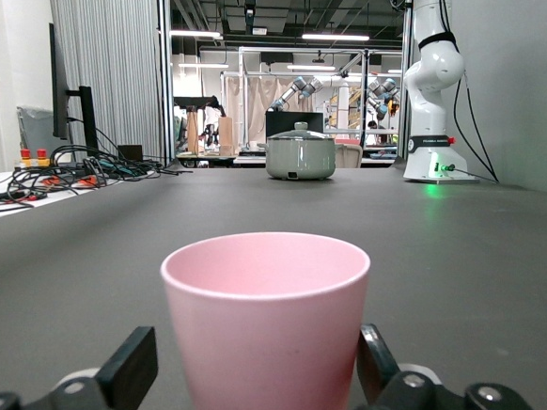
1. What's the additional depth of the point at <316, 208> compared with the point at <227, 230>? In cm, please.
about 17.3 cm
2. please estimate depth for the point at <410, 393>
In cm, please.
about 10.0 cm
3. Give the depth of the point at <24, 146> relative to the camera. In cm, please.
about 236.7 cm
